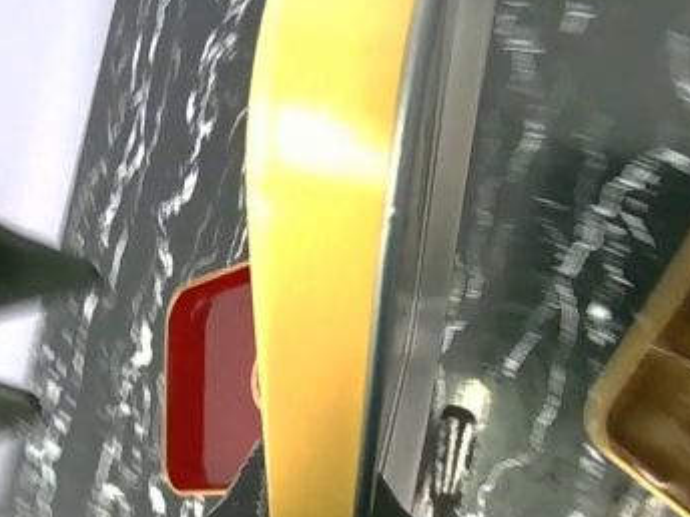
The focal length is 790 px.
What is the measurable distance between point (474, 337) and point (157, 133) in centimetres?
43.3

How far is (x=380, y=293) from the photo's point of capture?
0.243 feet

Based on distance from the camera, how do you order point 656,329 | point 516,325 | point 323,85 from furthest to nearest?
1. point 516,325
2. point 656,329
3. point 323,85

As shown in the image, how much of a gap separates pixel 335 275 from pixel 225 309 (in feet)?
1.817

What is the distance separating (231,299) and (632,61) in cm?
33.5

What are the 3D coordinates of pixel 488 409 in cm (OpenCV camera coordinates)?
(7.9, 8.4, 42.8)

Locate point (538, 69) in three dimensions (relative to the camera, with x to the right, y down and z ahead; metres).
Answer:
(0.107, -0.104, 0.453)

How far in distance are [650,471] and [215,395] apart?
37.5cm

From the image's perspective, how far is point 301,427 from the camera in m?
0.082

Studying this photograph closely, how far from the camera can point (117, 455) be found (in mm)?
704

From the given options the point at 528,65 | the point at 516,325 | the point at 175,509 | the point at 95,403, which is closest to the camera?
the point at 516,325

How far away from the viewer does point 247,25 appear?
0.679 m

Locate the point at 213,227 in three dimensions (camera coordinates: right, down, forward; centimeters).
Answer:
(-10.9, -2.5, 65.8)

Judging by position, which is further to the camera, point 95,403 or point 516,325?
point 95,403

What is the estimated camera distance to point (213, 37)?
0.715m

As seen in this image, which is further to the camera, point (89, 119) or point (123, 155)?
point (89, 119)

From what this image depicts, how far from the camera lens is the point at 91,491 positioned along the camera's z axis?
726 mm

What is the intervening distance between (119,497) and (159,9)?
1.556ft

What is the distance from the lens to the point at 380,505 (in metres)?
0.101

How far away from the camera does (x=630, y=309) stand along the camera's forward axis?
1.254 ft

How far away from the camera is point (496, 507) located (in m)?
0.410

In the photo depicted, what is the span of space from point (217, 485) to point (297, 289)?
53.7cm

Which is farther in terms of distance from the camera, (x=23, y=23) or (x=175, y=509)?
(x=23, y=23)
